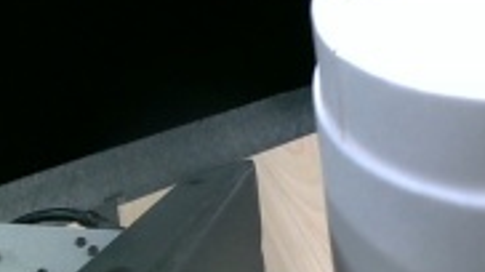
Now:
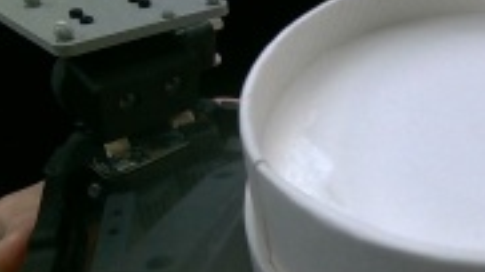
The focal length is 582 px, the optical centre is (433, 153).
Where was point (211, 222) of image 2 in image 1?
on the gripper
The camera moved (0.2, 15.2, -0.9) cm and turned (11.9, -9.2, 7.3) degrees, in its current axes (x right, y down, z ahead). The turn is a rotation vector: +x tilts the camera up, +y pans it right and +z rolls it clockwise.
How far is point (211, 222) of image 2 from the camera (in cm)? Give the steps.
In image 1: it moves with the camera, so can't triangulate
Depth: about 7.0 cm
